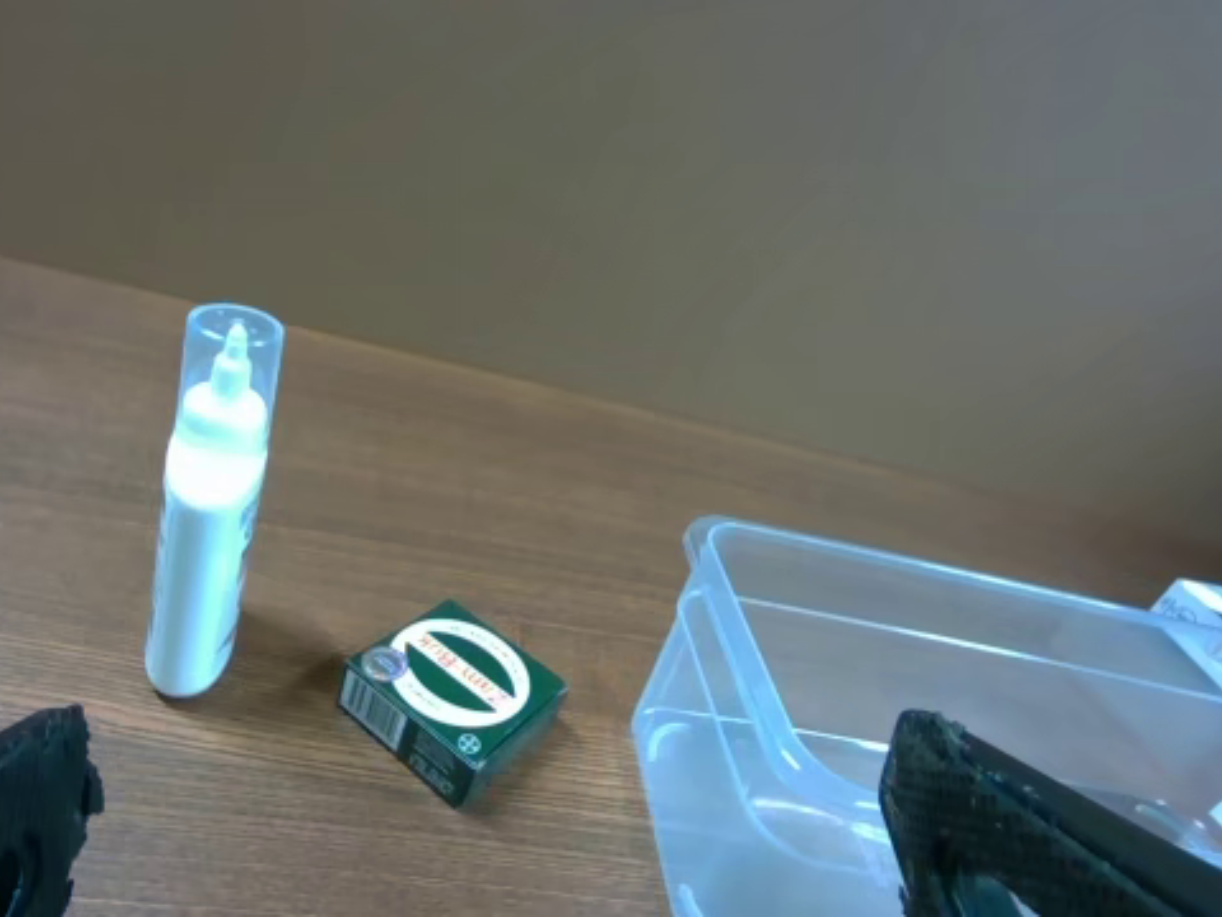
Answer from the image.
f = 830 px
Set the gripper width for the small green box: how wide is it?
6.6 cm

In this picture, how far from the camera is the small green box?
30.1 cm

